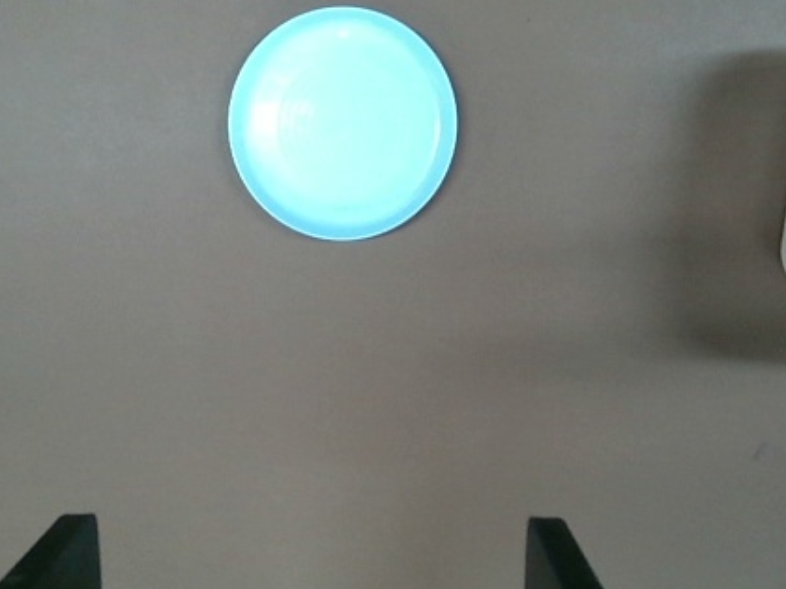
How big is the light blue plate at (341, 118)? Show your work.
Physical span ≈ 18.6 cm
Opposite edges: (342, 8), (342, 240)
Span in pixels = 240 - 8 = 232 px
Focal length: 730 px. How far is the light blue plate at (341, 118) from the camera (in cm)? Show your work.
Distance = focal length * physical span / span in pixels = 730 * 18.6 / 232 = 58.5 cm
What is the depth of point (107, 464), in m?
0.66
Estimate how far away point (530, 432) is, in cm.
64.1
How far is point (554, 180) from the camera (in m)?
0.60
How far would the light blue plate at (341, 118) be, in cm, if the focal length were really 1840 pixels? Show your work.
Distance = focal length * physical span / span in pixels = 1840 * 18.6 / 232 = 147.5 cm
